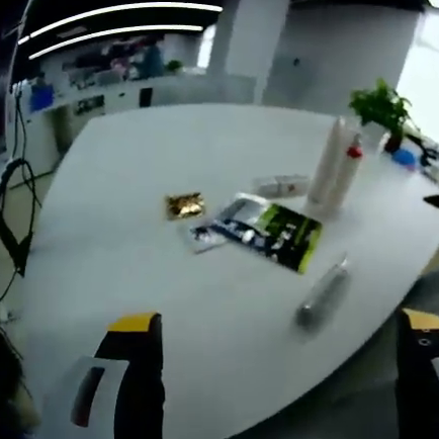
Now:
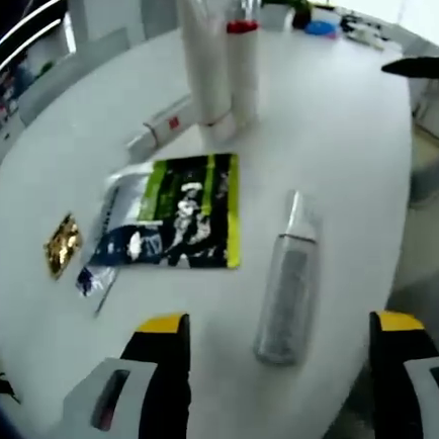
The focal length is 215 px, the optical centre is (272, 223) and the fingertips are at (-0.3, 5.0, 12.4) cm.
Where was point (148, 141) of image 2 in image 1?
[273, 188]
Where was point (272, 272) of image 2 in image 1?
[324, 280]
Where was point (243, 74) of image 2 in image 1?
[343, 182]
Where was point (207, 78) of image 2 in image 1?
[327, 176]
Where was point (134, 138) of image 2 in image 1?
[265, 181]
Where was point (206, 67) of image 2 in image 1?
[329, 172]
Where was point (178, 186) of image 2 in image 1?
[284, 223]
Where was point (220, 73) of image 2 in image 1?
[333, 177]
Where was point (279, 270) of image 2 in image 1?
[328, 278]
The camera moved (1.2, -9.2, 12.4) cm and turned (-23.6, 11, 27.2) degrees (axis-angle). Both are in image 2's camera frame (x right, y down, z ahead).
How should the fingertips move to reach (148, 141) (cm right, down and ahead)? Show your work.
In image 1: (273, 188)
Lens distortion: too large to triangulate
Depth ≈ 20.3 cm
Right of the camera ≈ -14.3 cm
Down from the camera ≈ -9.4 cm
From the fingertips = (right, down, depth) − fingertips = (-14.3, -9.4, 20.3) − (-0.3, 5.0, 12.4) = (-14.0, -14.4, 7.9) cm
Is that point where the fingertips would close? no
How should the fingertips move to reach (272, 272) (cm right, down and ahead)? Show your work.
In image 1: (324, 280)
Lens distortion: small
Corrected for the turn = (324, 280) rotated by (23.6, -11, -27.2) degrees = (281, 173)
Shift in y = 173 − 272 = -99 px
Pixels from centre = 173 − 223 = -50 px
Depth = (focal length × move down − pixels from centre × move ahead) ÷ shift = (215 × (-9.2) − (-50) × 12.4) ÷ (-99) = (-1978 − (-620)) ÷ (-99) = -1358 ÷ (-99) = 13.7 cm
Right of the camera = (x − centre x) × depth ÷ focal length = (272 − 272) × 13.7 ÷ 215 = 0.0 cm
Down from the camera = (y − centre y) × depth ÷ focal length = (272 − 223) × 13.7 ÷ 215 = 3.1 cm
From the fingertips = (right, down, depth) − fingertips = (0.0, 3.1, 13.7) − (-0.3, 5.0, 12.4) = (0.3, -1.9, 1.3) cm
Is that point where the fingertips would close? no
